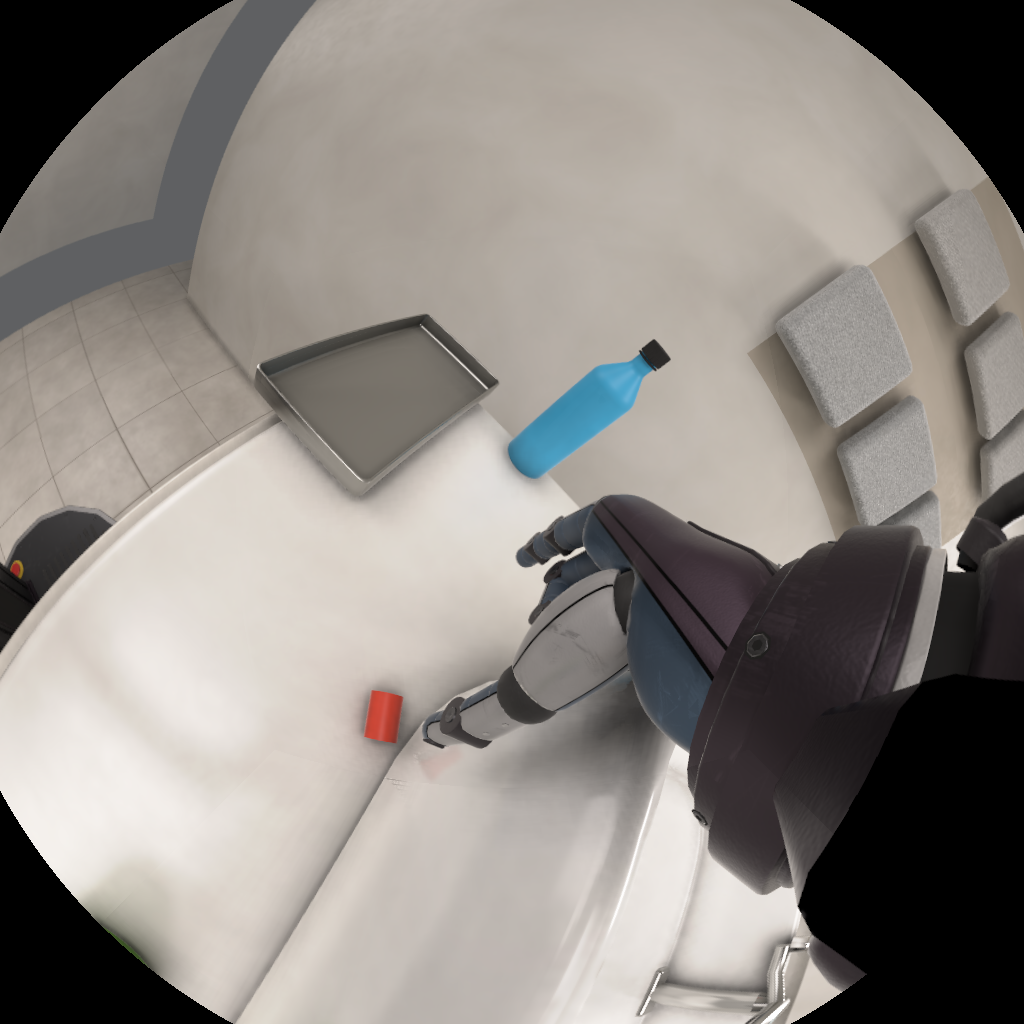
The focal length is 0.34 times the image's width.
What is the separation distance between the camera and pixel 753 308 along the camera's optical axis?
48.2 centimetres

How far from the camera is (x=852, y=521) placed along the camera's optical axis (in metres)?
0.603

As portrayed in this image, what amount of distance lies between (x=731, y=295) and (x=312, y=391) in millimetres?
704

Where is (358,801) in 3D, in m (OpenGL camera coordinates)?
(-0.097, -0.183, -0.154)

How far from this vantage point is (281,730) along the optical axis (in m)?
0.150

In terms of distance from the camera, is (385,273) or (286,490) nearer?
(286,490)

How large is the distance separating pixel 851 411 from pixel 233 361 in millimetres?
1946

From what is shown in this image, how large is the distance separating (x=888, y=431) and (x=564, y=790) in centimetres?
84.3

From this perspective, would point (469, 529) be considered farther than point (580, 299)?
No

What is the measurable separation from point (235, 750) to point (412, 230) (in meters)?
0.923

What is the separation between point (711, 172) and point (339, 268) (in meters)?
0.904

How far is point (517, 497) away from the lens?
40.3 centimetres

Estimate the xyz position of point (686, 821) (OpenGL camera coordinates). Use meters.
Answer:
(0.230, -0.408, -0.294)

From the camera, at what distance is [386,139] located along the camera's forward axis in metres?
0.456

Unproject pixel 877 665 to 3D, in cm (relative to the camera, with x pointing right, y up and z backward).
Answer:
(3.7, -1.6, -1.9)

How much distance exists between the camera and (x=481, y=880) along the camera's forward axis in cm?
7.2

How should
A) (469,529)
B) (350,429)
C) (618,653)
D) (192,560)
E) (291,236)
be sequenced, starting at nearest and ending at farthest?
(618,653)
(192,560)
(350,429)
(469,529)
(291,236)

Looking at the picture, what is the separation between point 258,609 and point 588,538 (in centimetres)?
20.6

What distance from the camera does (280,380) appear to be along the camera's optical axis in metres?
0.256

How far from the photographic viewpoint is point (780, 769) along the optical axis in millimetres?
22

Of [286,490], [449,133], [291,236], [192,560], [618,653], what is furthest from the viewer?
[291,236]

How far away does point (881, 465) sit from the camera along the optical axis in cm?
43.8

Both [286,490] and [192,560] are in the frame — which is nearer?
[192,560]
